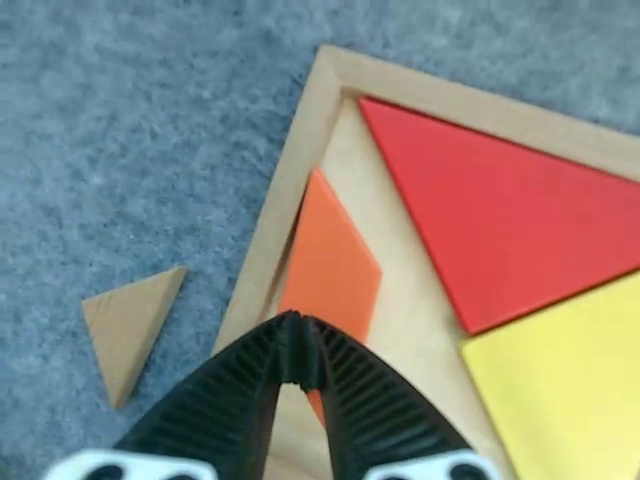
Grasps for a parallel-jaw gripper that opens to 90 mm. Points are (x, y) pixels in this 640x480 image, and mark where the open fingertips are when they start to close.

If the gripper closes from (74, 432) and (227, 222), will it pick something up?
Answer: Yes

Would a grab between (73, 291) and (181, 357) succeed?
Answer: Yes

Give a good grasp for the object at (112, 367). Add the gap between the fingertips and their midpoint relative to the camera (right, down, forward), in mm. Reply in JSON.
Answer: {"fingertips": [[68, 286], [189, 357]], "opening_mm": 46, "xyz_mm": [-63, 25, 140]}

